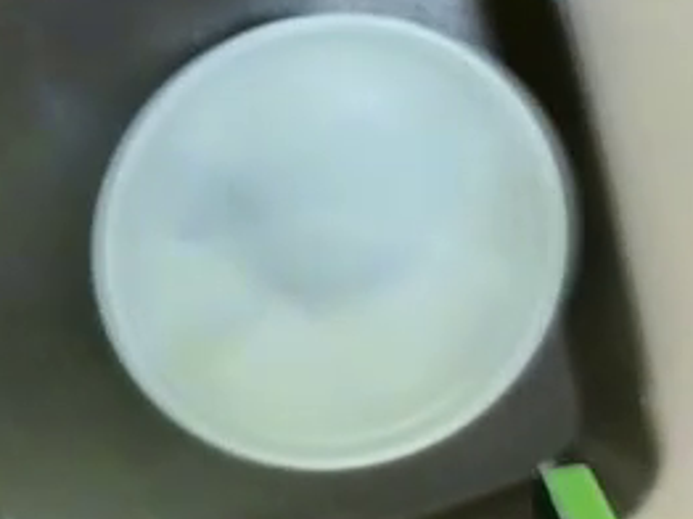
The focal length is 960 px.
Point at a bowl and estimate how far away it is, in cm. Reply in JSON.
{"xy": [337, 221], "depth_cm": 27.3}
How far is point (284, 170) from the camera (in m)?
0.271
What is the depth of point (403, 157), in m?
0.270
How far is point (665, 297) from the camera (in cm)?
30.3
